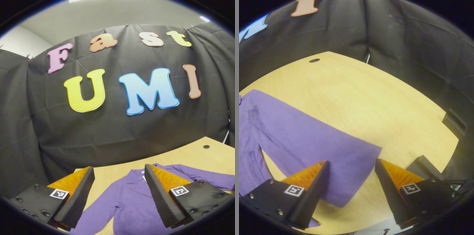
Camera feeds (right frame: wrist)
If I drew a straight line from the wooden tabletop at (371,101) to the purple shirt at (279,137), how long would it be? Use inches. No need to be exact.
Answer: roughly 8 inches
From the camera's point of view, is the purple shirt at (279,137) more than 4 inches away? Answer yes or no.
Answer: yes
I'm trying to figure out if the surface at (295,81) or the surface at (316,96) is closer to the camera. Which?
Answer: the surface at (316,96)
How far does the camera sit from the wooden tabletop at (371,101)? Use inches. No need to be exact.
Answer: roughly 8 inches
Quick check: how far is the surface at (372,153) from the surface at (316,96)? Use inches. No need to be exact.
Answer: roughly 7 inches
